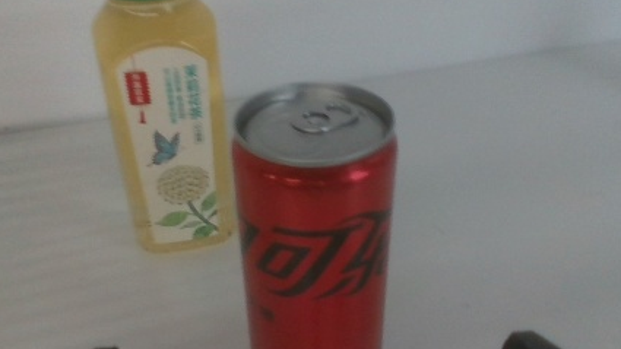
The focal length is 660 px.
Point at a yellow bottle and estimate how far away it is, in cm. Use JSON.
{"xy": [165, 117], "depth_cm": 34.0}
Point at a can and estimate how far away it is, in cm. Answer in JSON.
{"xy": [316, 248], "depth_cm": 21.9}
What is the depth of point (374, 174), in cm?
21.0
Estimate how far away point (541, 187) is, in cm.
44.5
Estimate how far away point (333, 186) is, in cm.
20.5
